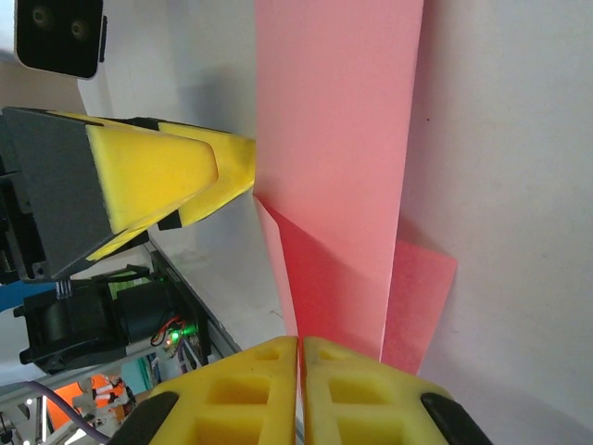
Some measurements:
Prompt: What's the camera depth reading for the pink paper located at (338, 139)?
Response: 12.8 centimetres

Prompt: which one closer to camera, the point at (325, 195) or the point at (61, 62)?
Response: the point at (325, 195)

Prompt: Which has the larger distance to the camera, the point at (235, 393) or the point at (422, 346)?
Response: the point at (422, 346)

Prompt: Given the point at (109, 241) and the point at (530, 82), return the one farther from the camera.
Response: the point at (109, 241)

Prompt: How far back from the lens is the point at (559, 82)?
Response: 7.3 centimetres

